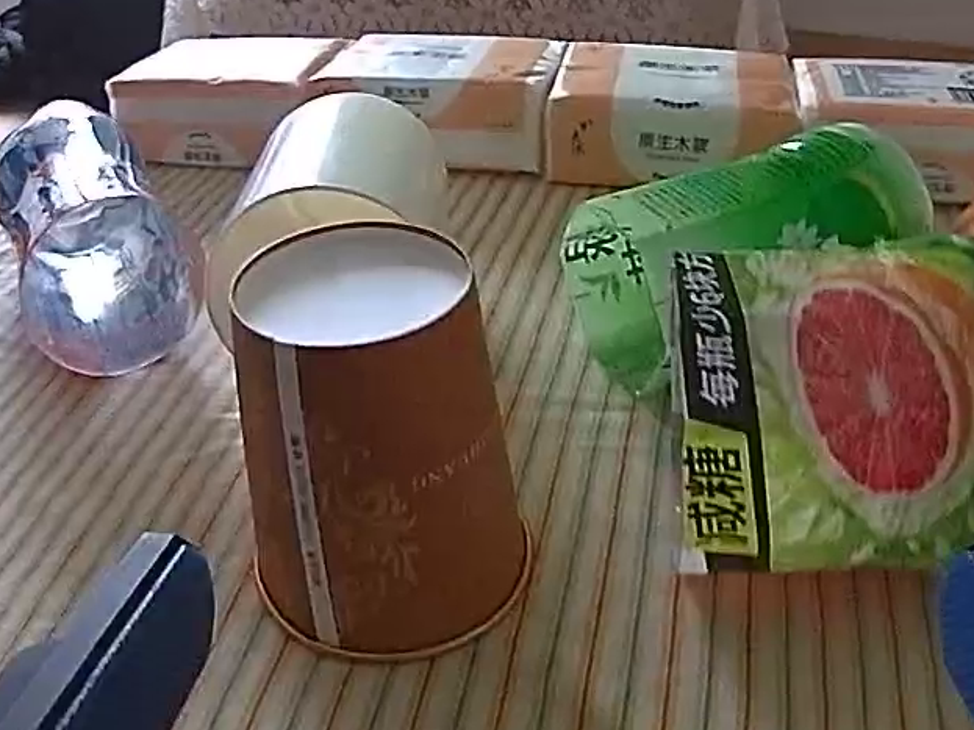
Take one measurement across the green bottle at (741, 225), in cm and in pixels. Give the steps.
True span ≈ 12.3 cm
Edges: (577, 318), (890, 141)
Span in the image = √((890 - 577)² + (318 - 141)²) = 360 px
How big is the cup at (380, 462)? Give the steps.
True span ≈ 10.2 cm
Edges: (351, 224), (405, 657)
Span in the image = √((405 - 351)² + (657 - 224)²) = 436 px
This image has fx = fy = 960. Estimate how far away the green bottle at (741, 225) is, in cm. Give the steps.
Depth = focal length · true span / span in the image = 960 · 12.3 / 360 = 32.8 cm
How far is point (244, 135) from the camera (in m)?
0.44
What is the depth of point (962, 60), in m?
1.66
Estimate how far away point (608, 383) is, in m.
0.31
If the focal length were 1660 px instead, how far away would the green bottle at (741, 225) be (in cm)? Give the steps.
Depth = focal length · true span / span in the image = 1660 · 12.3 / 360 = 56.7 cm
